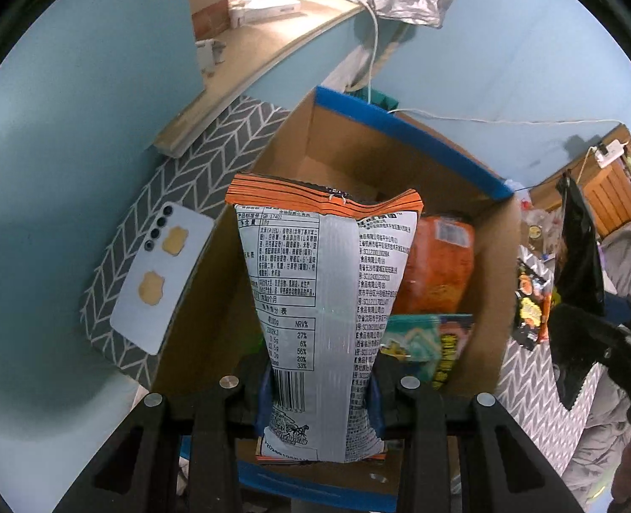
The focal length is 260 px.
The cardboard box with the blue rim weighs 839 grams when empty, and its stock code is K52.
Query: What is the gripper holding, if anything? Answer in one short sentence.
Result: The gripper is holding a packet with an orange top and a white printed back.
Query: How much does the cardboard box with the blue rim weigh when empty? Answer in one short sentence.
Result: The empty box weighs 839 grams.
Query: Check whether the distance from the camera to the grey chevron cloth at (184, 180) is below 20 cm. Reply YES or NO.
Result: NO
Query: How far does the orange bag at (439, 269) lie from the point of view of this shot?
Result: About 18 cm from the camera.
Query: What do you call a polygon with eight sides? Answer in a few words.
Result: An octagon
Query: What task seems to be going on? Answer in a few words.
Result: Moving packets into or out of a box
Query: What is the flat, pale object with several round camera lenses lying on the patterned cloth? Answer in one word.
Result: Phone
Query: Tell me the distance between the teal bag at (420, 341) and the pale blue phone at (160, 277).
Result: About 24 cm, straight-line.
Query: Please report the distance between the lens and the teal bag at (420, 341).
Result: Somewhere near 15 cm.
